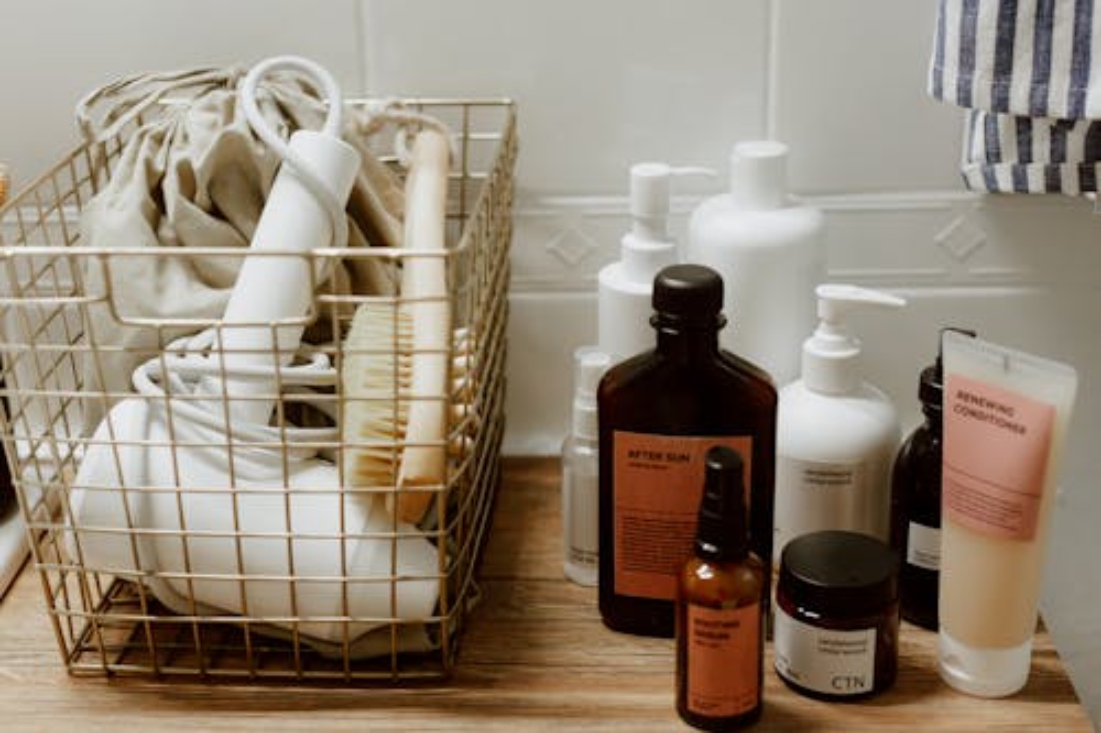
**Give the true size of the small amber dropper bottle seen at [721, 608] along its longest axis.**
~13.5 centimetres.

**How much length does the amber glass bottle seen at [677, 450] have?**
~18.6 centimetres.

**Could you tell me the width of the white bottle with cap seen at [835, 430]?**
~6.4 centimetres.

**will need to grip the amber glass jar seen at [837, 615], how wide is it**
~6.0 centimetres.

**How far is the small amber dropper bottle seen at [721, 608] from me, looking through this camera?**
~107.0 centimetres.

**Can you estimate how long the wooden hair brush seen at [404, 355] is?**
~19.3 centimetres.

